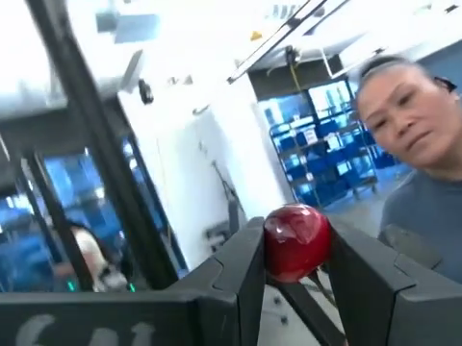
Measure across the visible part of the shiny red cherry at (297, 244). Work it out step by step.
Real size ≈ 2.4 cm
Edges: (297, 204), (297, 281)
Size in pixels = 281 - 204 = 77 px
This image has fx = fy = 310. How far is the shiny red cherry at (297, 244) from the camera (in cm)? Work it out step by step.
Depth = focal length * real size / size in pixels = 310 * 2.4 / 77 = 9.7 cm
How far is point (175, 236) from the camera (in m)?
4.293
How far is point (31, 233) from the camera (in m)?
3.226
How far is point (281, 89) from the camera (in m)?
4.748
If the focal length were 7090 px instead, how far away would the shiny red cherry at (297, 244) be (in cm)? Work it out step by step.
Depth = focal length * real size / size in pixels = 7090 * 2.4 / 77 = 221.0 cm
